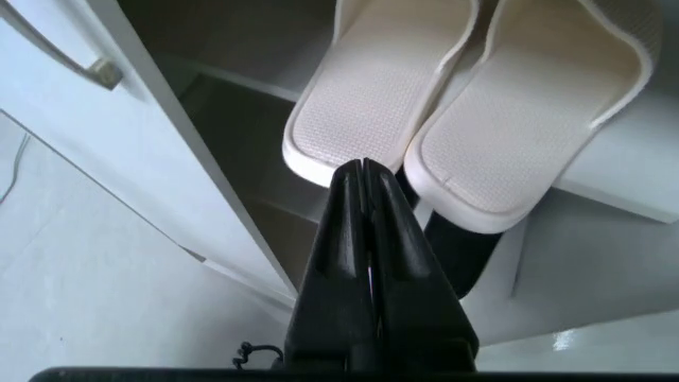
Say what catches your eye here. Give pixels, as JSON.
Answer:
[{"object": "white slippers", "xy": [370, 96]}, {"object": "black slippers", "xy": [466, 249]}]

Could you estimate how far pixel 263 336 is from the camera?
2.338 ft

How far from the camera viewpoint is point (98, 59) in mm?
250

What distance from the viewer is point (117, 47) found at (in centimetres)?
23.1

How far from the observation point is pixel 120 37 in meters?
0.232

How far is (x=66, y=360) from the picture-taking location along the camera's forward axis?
0.742 metres

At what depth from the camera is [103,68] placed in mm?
245

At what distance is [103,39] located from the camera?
0.231 m

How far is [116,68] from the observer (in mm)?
250
